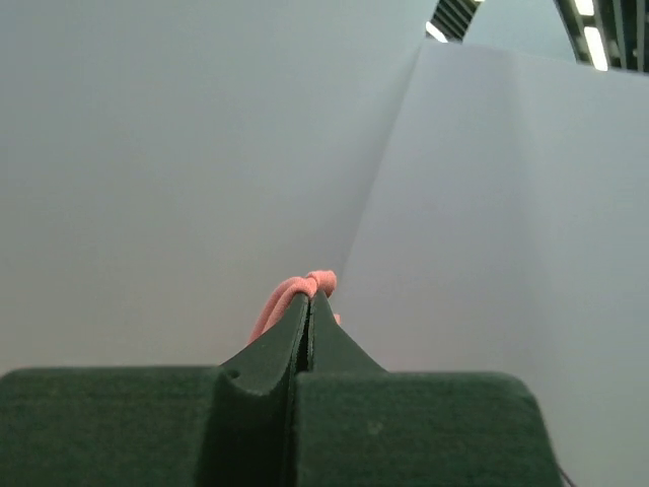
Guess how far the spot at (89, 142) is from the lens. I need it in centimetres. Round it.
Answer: Close to 48 centimetres.
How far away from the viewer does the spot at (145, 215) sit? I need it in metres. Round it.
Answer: It's 0.57 metres away.
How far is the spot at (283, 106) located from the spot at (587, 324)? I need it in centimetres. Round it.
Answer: Looks like 65 centimetres.
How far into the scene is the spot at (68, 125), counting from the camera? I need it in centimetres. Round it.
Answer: It's about 46 centimetres away.
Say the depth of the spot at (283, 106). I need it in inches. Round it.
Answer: I'd estimate 26 inches.
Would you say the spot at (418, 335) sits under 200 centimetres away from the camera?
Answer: Yes
